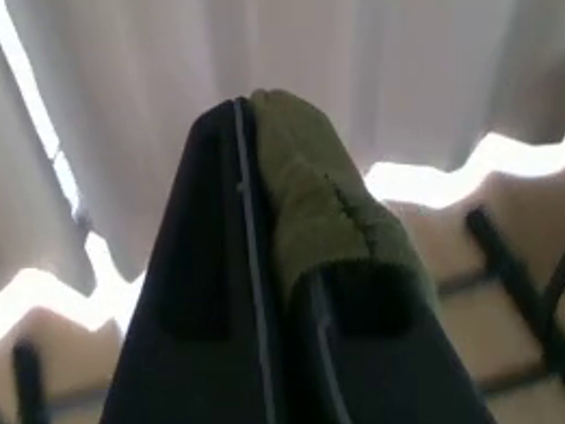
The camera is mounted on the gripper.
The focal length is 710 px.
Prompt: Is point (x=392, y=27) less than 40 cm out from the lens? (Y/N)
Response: N

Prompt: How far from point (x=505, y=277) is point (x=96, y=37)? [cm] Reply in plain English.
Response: That's roughly 68.3 cm.

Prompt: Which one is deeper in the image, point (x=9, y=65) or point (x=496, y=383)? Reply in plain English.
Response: Point (x=496, y=383) is further away.

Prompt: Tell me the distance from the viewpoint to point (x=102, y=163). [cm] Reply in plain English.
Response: That's 89.0 cm.

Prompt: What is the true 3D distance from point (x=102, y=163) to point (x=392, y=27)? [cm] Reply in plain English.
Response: They're about 40.3 cm apart.

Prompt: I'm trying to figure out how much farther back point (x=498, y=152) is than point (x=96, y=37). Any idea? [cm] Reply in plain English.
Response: Point (x=498, y=152) is 42.2 cm farther back.

